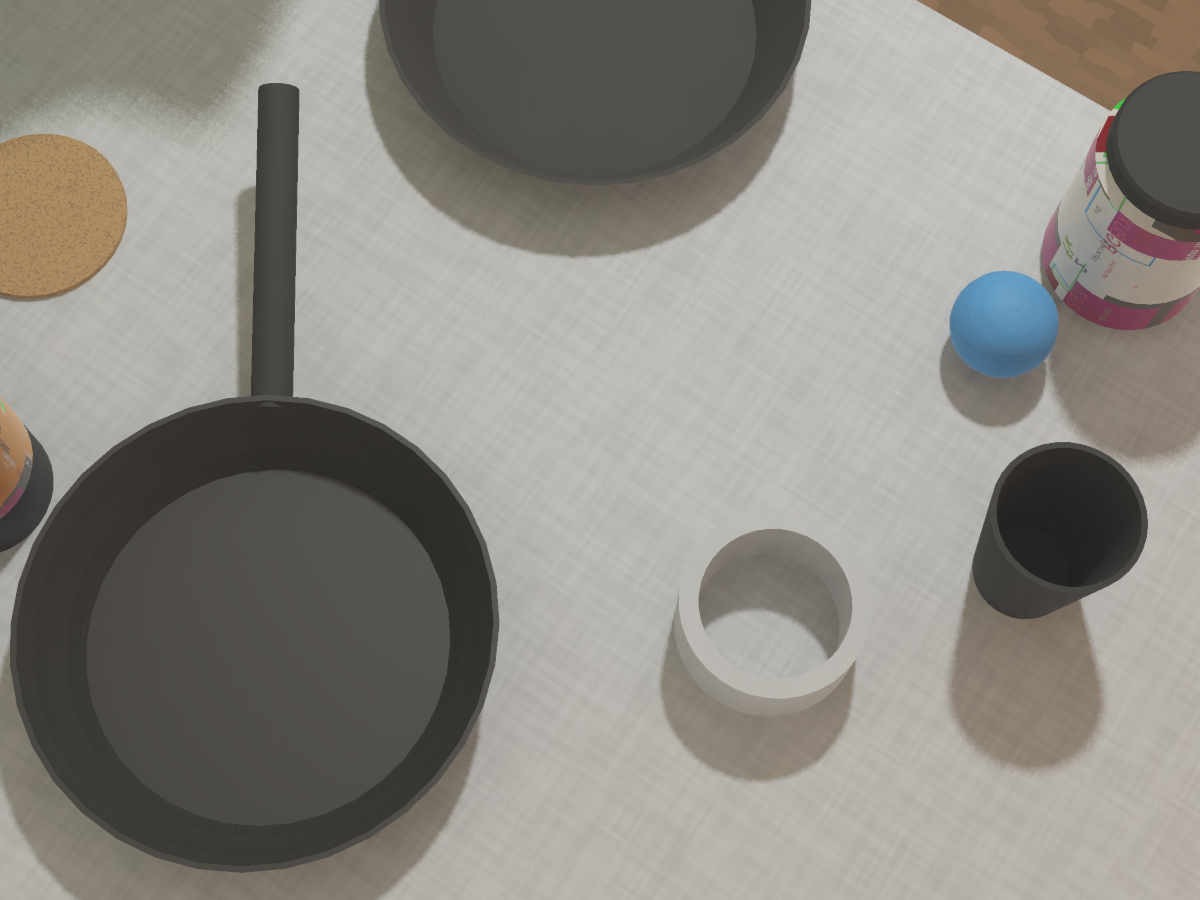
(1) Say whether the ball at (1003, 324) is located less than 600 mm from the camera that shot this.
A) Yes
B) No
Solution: B) No
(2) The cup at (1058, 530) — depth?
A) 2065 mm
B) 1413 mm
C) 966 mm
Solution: C) 966 mm
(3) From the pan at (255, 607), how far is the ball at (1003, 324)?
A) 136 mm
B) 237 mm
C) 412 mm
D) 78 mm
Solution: C) 412 mm
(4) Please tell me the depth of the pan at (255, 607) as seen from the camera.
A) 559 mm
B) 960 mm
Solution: B) 960 mm
